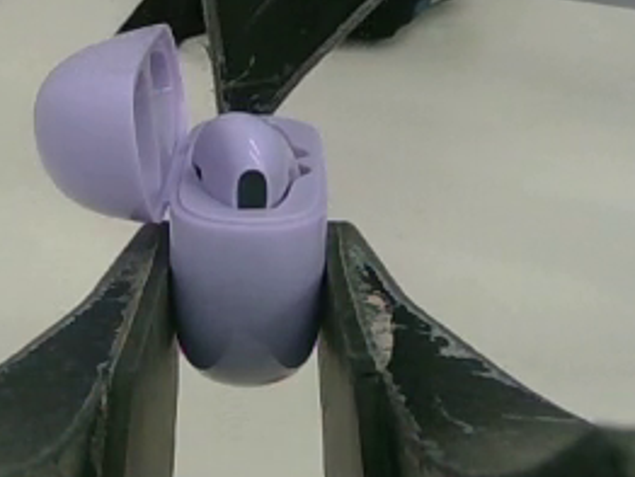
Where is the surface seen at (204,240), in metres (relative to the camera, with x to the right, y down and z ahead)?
(-0.013, 0.000, 0.113)

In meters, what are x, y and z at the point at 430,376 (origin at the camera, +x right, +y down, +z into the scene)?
(0.010, 0.012, 0.090)

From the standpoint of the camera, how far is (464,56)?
69.1 cm

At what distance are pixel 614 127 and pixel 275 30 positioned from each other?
1.318 ft

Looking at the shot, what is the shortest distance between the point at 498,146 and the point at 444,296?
0.446 feet

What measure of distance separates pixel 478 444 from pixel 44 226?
1.796ft

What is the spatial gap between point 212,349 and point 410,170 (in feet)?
1.61

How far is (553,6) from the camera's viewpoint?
2.408 ft

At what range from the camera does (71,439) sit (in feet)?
0.23

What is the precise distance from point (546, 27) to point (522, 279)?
0.27m

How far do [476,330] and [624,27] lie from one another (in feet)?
1.06

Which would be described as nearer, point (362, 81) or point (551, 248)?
point (551, 248)

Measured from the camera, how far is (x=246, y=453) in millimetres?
463

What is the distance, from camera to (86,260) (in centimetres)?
56.3

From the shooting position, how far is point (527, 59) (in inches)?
26.87

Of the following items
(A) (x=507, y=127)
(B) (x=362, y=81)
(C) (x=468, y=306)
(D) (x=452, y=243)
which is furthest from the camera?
(B) (x=362, y=81)

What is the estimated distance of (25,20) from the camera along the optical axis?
30.41 inches

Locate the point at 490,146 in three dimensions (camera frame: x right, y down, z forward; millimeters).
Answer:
(111, -60, 616)

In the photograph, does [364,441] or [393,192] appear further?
[393,192]

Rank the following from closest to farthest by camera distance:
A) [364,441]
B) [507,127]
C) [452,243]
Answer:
[364,441] → [452,243] → [507,127]

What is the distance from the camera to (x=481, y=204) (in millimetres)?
578

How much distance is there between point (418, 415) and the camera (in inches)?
3.12

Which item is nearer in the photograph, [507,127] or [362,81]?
[507,127]
